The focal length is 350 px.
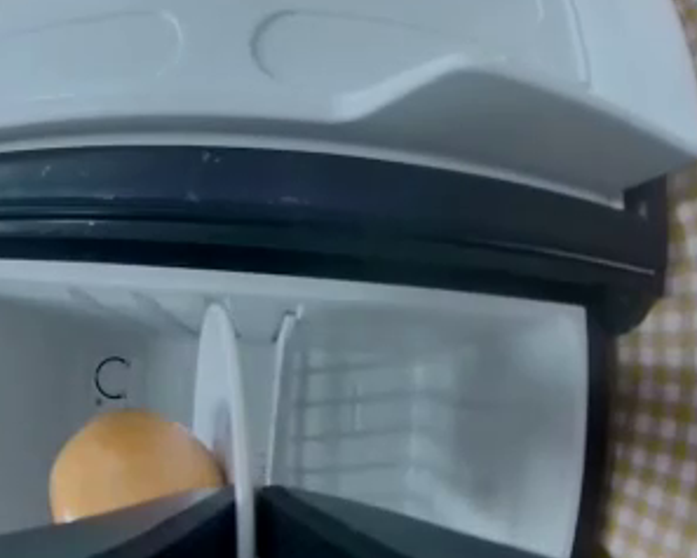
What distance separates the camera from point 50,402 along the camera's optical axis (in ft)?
0.791

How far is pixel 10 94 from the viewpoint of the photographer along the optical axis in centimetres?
10.0

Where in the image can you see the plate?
(221, 411)

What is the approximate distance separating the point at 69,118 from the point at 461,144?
0.152 meters

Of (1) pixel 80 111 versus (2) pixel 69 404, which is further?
(2) pixel 69 404

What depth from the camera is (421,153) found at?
0.140 metres

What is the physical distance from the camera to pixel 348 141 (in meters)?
0.133

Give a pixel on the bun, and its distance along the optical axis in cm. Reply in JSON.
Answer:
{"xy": [130, 467], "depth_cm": 8.8}

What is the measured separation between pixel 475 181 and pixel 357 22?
80mm

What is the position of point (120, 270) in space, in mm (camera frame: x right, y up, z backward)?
(-114, 6, -156)

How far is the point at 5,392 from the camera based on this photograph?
184 mm

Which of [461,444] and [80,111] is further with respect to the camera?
[461,444]

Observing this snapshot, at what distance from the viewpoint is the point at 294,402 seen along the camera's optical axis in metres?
0.348

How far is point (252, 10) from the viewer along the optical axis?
0.125 meters

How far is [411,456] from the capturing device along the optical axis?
0.360 metres

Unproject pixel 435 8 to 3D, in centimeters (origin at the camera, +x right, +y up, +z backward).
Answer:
(4.2, 11.6, -13.8)

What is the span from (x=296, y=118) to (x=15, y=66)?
5.15 inches

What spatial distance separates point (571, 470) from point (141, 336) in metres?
0.376

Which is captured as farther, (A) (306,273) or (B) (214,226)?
(A) (306,273)
